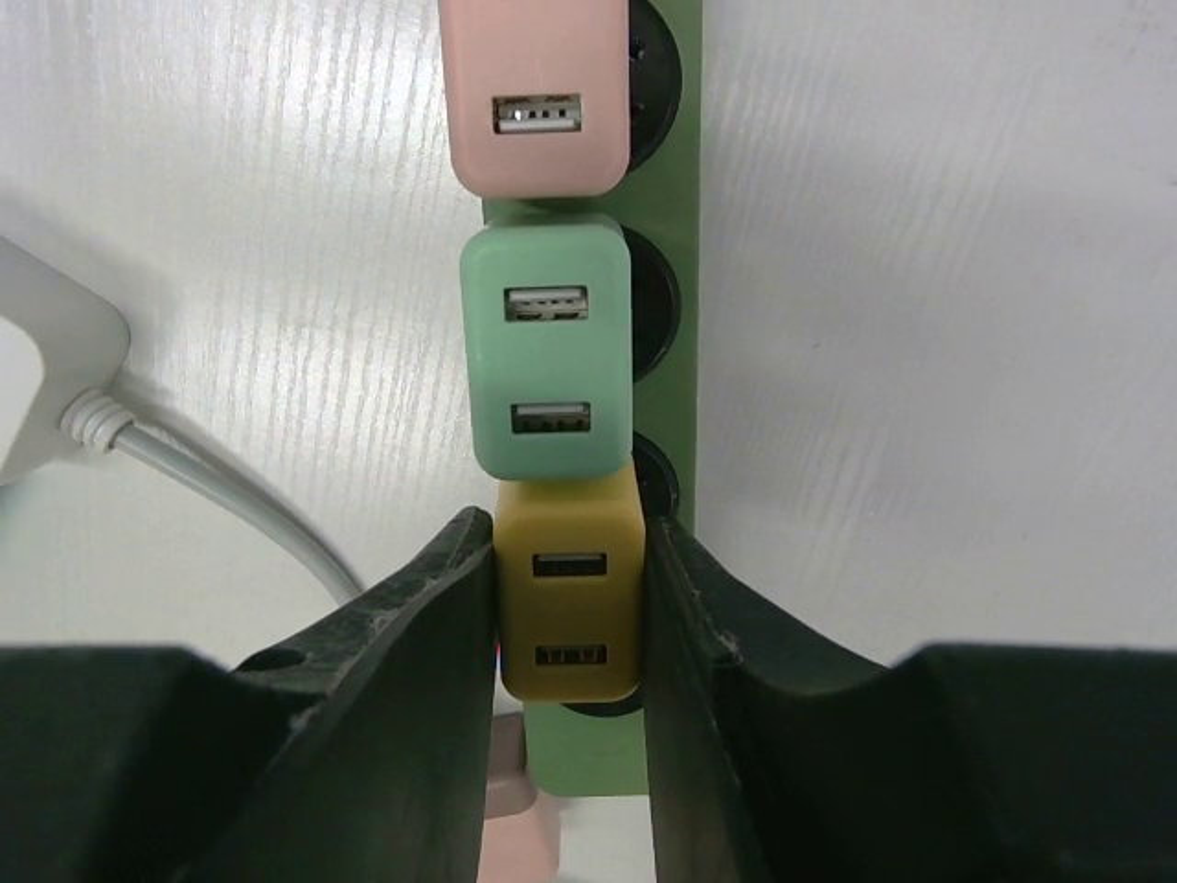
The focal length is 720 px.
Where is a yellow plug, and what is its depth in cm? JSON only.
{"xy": [571, 538], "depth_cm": 12.0}
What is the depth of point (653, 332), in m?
0.14
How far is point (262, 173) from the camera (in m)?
0.17
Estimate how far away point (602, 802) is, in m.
0.24
